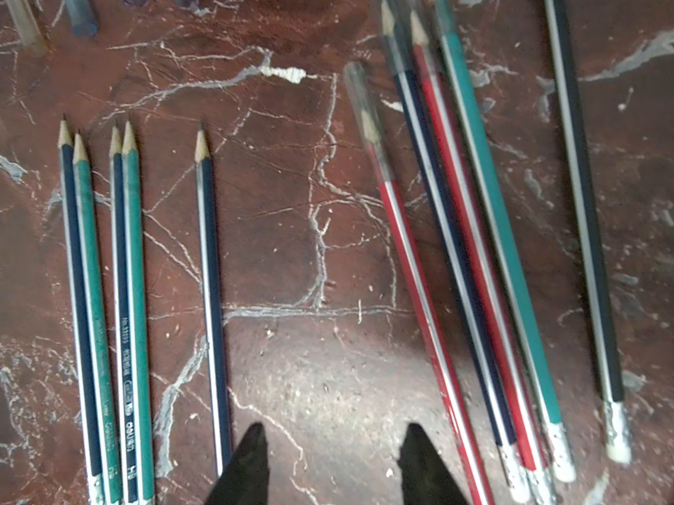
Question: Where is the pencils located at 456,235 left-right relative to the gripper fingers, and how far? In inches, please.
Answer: 1.8 in to the right, roughly.

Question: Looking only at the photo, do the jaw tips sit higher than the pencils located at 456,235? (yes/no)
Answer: No.

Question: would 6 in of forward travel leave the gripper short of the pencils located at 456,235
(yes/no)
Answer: no

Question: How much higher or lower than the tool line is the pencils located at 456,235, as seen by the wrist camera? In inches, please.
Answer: Shift 0.6 in up to line up.

